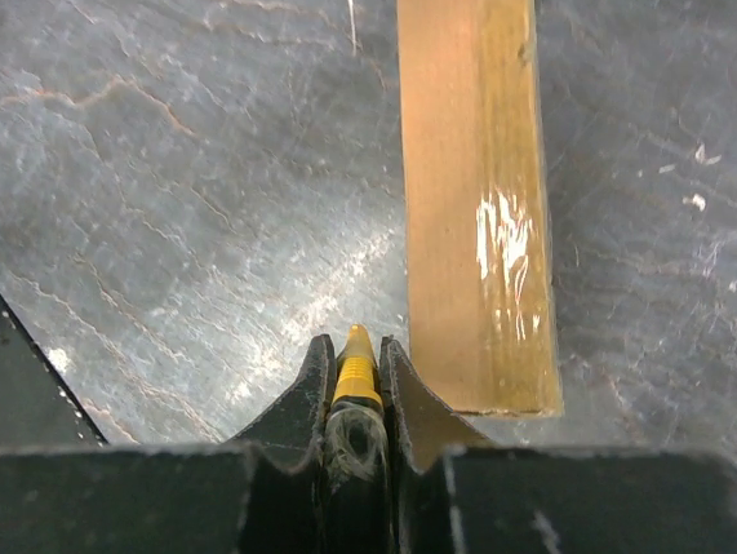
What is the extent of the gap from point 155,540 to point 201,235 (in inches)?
12.31

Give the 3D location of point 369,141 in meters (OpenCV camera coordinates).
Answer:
(0.001, -0.081, 0.304)

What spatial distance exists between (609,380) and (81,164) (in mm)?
365

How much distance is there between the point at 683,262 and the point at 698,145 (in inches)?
2.44

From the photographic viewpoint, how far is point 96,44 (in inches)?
14.18

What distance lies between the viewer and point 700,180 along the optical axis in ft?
0.85

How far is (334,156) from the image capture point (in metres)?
0.31

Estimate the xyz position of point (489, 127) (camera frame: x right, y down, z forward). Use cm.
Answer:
(4.7, -5.7, 19.4)

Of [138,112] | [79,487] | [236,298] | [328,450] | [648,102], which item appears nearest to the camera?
[79,487]

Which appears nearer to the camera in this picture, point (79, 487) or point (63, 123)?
point (79, 487)

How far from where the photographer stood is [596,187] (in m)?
0.27

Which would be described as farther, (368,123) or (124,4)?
(124,4)

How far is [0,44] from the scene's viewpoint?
381mm

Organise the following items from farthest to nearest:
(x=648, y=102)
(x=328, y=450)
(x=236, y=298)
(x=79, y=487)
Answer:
(x=236, y=298), (x=648, y=102), (x=328, y=450), (x=79, y=487)

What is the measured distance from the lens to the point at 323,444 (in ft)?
0.26

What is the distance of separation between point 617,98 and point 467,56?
12.1cm

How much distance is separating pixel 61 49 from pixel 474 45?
1.061 ft

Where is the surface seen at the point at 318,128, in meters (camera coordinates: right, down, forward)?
(-0.031, -0.091, 0.313)

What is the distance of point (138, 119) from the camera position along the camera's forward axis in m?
0.34

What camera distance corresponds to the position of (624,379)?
0.849 ft

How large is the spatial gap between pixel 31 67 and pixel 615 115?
401 millimetres

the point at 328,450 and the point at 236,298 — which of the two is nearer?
the point at 328,450

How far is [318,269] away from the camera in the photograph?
0.30 meters
